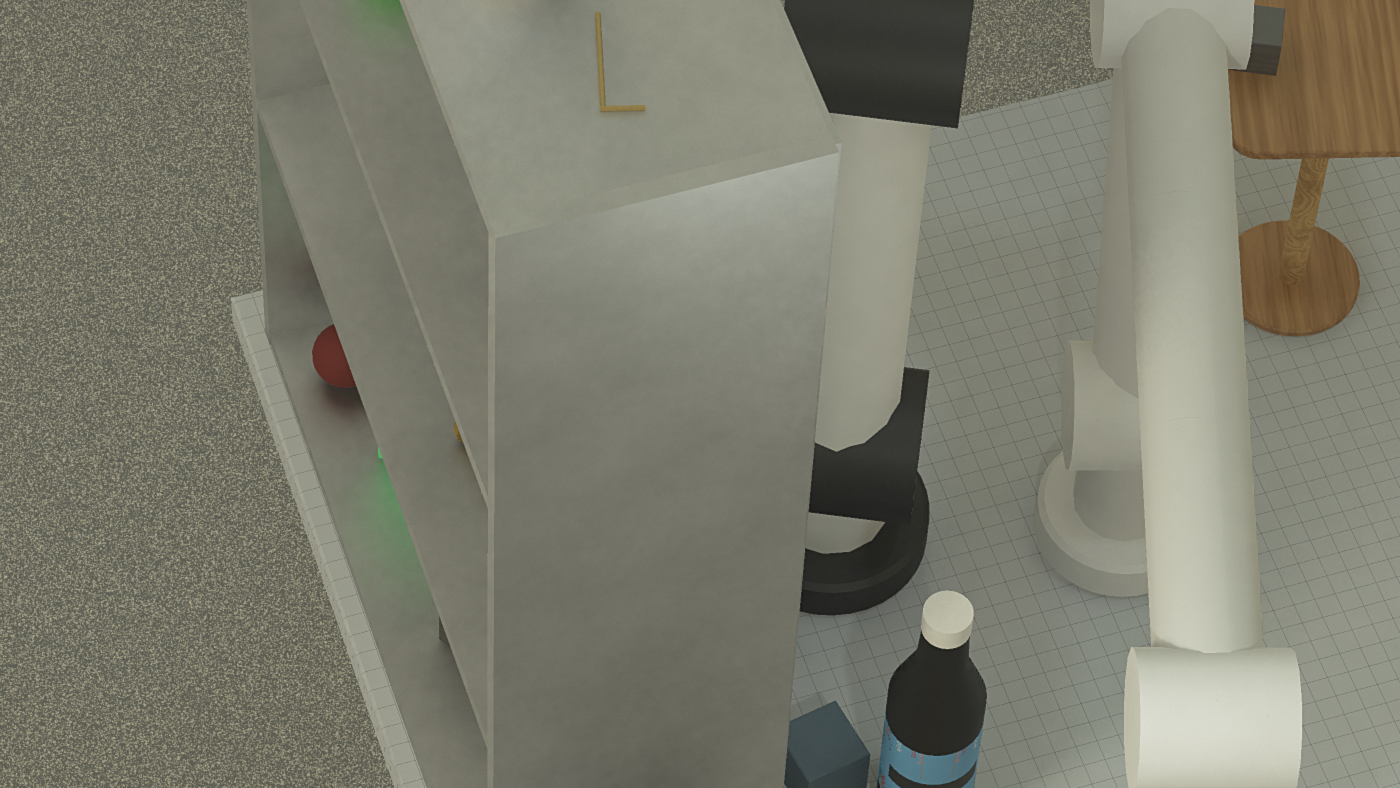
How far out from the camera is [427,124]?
3078 millimetres

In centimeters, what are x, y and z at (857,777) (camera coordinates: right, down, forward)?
(9.8, 23.9, 342.2)

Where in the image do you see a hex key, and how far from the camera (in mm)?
(601,74), 2780 mm

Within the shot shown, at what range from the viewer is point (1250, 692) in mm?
3009

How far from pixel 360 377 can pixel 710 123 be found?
0.572m

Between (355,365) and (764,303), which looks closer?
(764,303)

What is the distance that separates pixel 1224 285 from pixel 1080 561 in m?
0.391

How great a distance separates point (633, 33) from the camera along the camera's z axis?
2799 mm

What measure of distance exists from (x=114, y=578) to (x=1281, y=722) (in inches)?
70.86

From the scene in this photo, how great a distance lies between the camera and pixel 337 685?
4561mm

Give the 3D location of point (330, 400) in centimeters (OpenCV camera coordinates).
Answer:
(-24.1, 0.4, 358.0)

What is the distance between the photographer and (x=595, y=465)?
115.08 inches

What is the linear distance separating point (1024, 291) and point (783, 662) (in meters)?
0.574

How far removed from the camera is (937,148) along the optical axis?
12.226ft

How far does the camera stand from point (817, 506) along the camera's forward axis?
3437 mm

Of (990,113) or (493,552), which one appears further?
(990,113)

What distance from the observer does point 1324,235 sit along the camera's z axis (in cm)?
368.6

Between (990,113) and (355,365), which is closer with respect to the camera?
(355,365)
